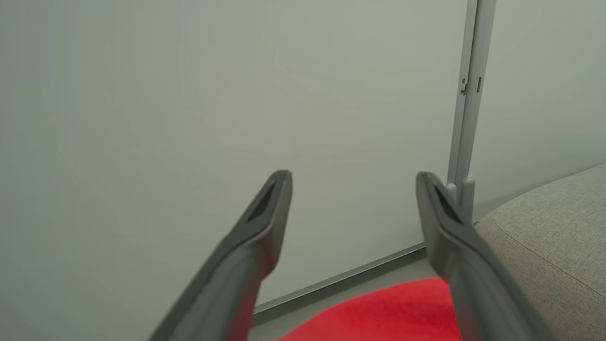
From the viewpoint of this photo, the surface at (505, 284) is 0.063 meters away.
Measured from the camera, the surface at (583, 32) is 0.710 meters away.
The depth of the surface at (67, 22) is 0.397 meters.
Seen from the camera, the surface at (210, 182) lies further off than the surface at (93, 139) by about 0.084 meters.
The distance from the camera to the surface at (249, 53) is 0.482 meters.
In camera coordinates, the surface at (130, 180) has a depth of 0.503 meters.
